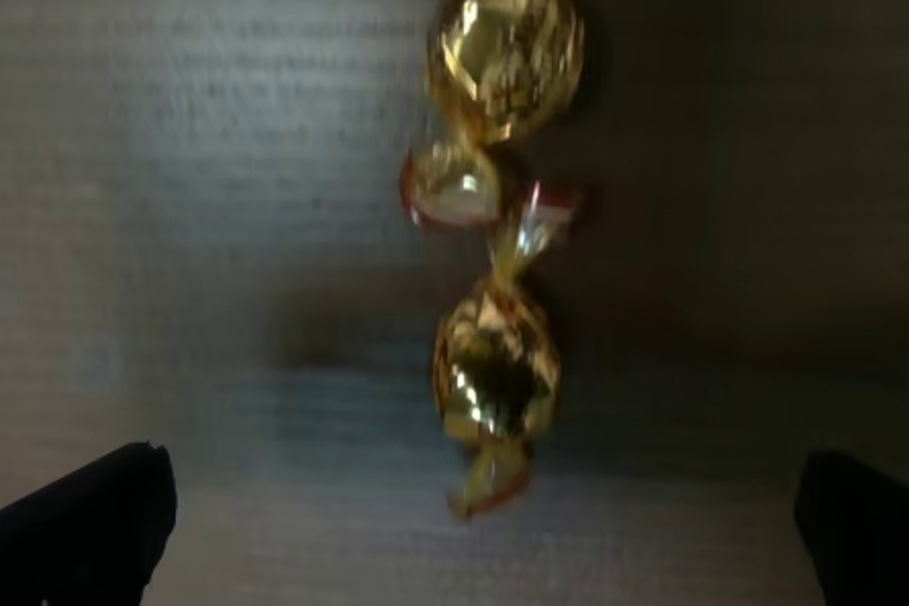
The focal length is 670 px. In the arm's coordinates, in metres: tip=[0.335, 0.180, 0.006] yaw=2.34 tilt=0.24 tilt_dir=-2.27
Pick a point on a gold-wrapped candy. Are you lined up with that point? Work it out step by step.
Gold-wrapped candy: pixel (493, 349)
Where the gripper would land: (496, 427)
Offset right in the image ≈ -0.002 m
Offset up in the image ≈ 0.013 m
Image right, in the arm's axes = (cos(yaw), sin(yaw)) = (cos(2.34), sin(2.34)) = (-0.696, 0.718)
Image up, in the arm's axes = (-sin(yaw), cos(yaw)) = (-0.718, -0.696)
Move = offset right × image right + offset up × image up = -0.002 × (-0.696, 0.718) + 0.013 × (-0.718, -0.696) = (-0.008, -0.010) m
Goal = tip + move = (0.335, 0.180) + (-0.008, -0.010) = (0.327, 0.170) m
Distance to move = √((-0.008)² + (-0.010)²) = 0.013 m
Lined up (within 0.02 m)? 0.013 < 0.02, so yes
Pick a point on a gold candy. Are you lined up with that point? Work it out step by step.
Gold candy: pixel (507, 27)
Where the gripper would land: (496, 427)
Offset right in the image ≈ 0.000 m
Offset up in the image ≈ 0.060 m
Image right, in the arm's axes = (cos(yaw), sin(yaw)) = (cos(2.34), sin(2.34)) = (-0.696, 0.718)
Image up, in the arm's axes = (-sin(yaw), cos(yaw)) = (-0.718, -0.696)
Move = offset right × image right + offset up × image up = 0.000 × (-0.696, 0.718) + 0.060 × (-0.718, -0.696) = (-0.043, -0.042) m
Goal = tip + move = (0.335, 0.180) + (-0.043, -0.042) = (0.292, 0.138) m
Distance to move = √((-0.043)² + (-0.042)²) = 0.060 m
Lined up (within 0.02 m)? 0.060 ≥ 0.02, so no
